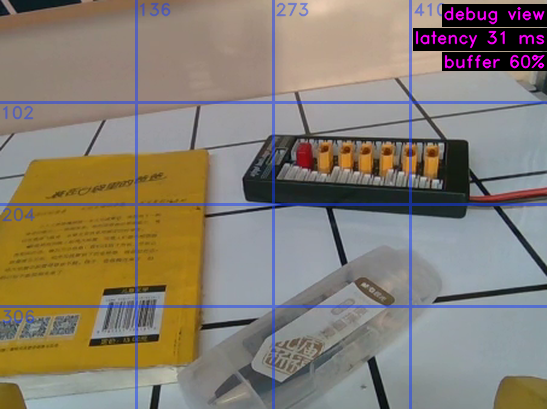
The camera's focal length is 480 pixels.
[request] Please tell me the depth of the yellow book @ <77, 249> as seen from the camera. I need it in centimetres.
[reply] 29.2
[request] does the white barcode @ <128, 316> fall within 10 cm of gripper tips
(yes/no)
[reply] no
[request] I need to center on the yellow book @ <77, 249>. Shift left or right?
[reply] left
